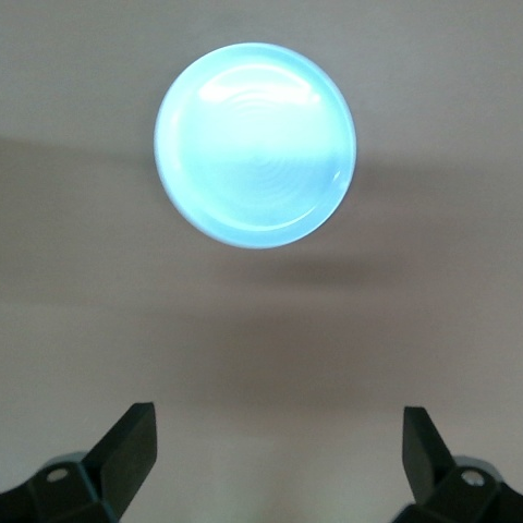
How much approach distance remains between the fingertips and the plate @ (255, 145)? [inches] A rough figure will do. Tell me briefly. Answer: 10 inches.
Determine the lateral and vertical displacement of the end effector required to align it with the plate @ (255, 145) in the tool frame. [inches] A rough figure will do. Answer in a sentence. Answer: Shift 2 inches to the left and 6 inches up.
